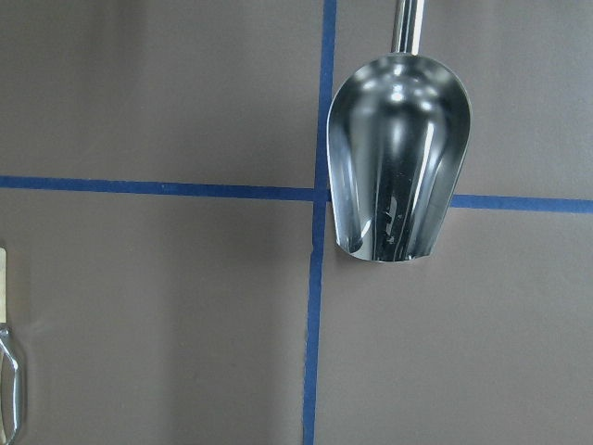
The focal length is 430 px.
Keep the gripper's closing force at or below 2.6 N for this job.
Operator: Where along the depth axis is the point at (498,311), counting from the camera, in mm? Digits only.
Robot: 330
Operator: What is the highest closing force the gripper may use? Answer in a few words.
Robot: 2.6 N
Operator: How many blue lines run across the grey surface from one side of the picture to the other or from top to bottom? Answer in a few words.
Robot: Two blue lines
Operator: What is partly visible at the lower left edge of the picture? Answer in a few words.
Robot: A looped metal object with a pale end
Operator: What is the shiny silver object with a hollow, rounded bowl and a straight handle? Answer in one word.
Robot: Scoop
Operator: how far away is the metal scoop at (397,167) from the camera in this shot
Report lengths in mm. Digits only.
Robot: 299
